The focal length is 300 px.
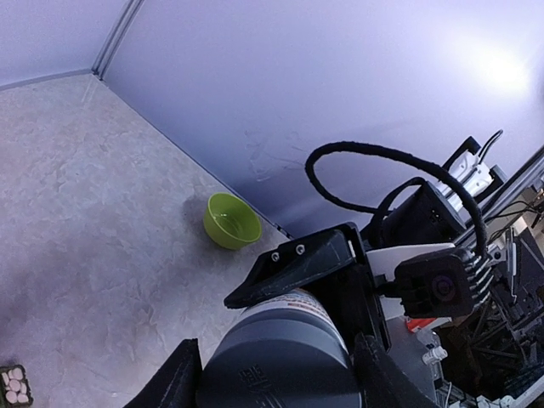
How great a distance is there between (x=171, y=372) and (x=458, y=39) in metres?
0.73

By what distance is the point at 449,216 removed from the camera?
21.3 centimetres

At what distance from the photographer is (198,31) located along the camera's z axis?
0.61 meters

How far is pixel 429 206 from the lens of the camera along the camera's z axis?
0.23 m

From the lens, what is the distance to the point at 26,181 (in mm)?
326

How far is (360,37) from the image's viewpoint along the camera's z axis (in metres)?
0.55

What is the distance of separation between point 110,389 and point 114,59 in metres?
0.77

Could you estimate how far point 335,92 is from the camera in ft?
2.02

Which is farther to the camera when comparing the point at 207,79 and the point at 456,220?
the point at 207,79

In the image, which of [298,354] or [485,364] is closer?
[298,354]

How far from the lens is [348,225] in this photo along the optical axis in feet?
0.64

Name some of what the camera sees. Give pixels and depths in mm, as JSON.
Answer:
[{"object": "grey cap", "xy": [280, 361], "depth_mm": 77}, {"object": "lime-green bowl", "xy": [231, 221], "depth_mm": 568}]

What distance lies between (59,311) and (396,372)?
1.122ft

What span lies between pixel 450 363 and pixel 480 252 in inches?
119.81

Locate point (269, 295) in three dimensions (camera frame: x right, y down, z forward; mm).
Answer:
(-2, 48, 153)

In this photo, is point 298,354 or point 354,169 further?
point 354,169

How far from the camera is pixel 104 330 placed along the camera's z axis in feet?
0.94

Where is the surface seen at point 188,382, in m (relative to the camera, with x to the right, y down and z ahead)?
(-0.025, 0.053, 0.076)
